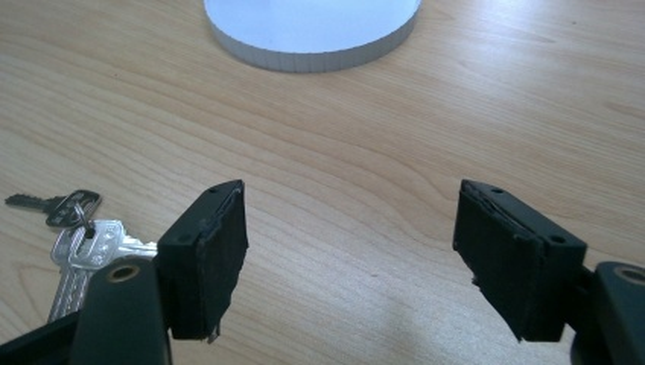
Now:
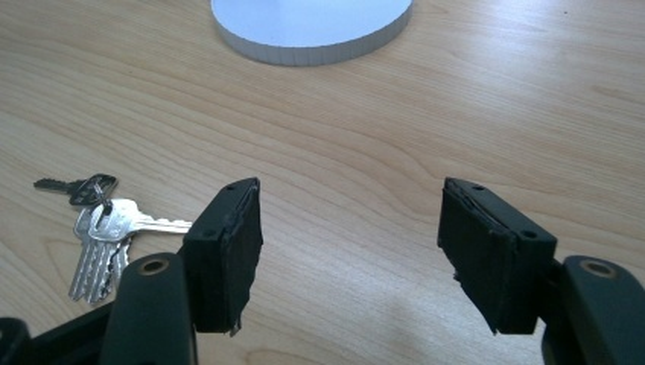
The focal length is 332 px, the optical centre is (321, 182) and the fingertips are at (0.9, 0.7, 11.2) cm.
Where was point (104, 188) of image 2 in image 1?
[85, 207]
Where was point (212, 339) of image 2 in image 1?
out of view
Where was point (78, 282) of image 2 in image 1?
[55, 316]
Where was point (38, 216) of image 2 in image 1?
[10, 238]
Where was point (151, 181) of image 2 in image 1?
[139, 199]
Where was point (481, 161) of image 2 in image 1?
[495, 182]
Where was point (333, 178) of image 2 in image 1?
[339, 198]
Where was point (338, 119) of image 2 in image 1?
[343, 132]
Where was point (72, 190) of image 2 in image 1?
[49, 209]
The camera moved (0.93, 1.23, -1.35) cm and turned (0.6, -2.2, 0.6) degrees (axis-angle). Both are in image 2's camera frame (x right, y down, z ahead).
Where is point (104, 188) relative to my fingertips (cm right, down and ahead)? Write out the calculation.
Match in image 1: (85, 207)
Lens distortion: small
Corrected for the turn = (85, 207) rotated by (-0.6, 2.2, -0.6) degrees = (104, 212)
Parallax in y = 212 - 188 = 24 px
Pixels from centre = 212 - 182 = 30 px
Depth = (focal length * move down - pixels from centre * move ahead) / parallax = (332 * 1.23 - 30 * (-1.35)) / 24 = (408.36 - (-40.5)) / 24 = 448.86 / 24 = 18.7 cm
Right of the camera ≈ -12.4 cm
Down from the camera ≈ 0.3 cm
Offset = (right, down, depth) - fingertips = (-12.4, 0.3, 18.7) - (0.9, 0.7, 11.2) = (-13.3, -0.4, 7.5) cm
Would closing now pinch that exact spot? no
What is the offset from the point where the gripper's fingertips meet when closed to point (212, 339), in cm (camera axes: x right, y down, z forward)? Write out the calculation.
Match in image 1: out of view, so can't triangulate
Estimated depth ≈ 14.3 cm
Right of the camera ≈ -4.8 cm
Down from the camera ≈ 6.9 cm
Offset = (right, down, depth) - fingertips = (-4.8, 6.9, 14.3) - (0.9, 0.7, 11.2) = (-5.7, 6.2, 3.1) cm
Would closing now pinch that exact spot? no
